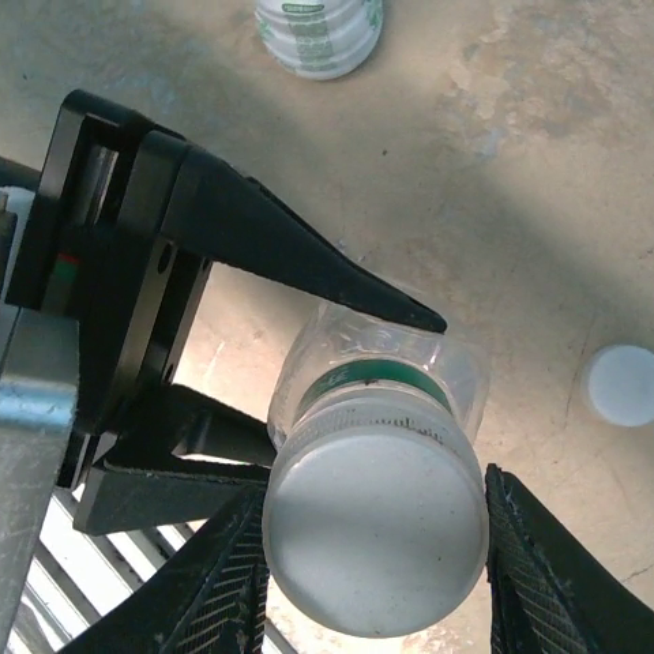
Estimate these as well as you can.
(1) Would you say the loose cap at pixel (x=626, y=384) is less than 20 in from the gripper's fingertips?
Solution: yes
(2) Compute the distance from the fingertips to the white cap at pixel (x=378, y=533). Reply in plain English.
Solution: 0.3 in from the fingertips.
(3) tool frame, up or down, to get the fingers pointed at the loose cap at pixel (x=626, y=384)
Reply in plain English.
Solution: Shift down.
